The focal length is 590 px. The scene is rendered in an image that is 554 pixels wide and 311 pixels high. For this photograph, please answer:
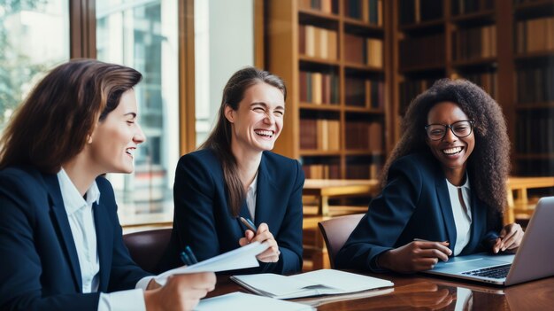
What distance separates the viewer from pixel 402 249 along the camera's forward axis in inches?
66.3

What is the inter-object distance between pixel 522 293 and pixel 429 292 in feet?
0.73

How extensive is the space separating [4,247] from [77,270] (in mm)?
218

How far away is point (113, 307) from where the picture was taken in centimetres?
118

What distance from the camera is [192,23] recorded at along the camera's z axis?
4.55 meters

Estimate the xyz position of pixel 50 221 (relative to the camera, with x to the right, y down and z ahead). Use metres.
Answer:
(-0.50, 0.15, 1.32)

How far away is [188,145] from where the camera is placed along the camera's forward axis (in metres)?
4.54

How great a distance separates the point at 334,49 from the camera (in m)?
5.43

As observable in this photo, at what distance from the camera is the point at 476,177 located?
7.04ft

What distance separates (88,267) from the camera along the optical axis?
1.46m

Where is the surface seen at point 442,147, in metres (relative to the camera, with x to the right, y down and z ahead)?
(0.58, -0.03, 2.07)

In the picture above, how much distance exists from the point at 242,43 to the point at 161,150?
117 centimetres

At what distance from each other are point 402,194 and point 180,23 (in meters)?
2.98

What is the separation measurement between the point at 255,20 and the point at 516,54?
2.26 m

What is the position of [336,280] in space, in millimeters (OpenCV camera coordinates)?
(153, 320, 1522)

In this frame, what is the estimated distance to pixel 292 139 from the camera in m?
5.05

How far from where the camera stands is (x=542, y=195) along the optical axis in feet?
15.9

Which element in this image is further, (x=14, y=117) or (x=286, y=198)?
(x=286, y=198)

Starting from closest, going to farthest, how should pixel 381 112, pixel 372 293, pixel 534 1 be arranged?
pixel 372 293
pixel 534 1
pixel 381 112

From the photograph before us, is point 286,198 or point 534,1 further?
point 534,1

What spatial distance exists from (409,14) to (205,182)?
438 centimetres

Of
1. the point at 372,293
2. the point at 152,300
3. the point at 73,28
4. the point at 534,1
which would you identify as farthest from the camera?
the point at 534,1

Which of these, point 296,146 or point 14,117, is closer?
point 14,117
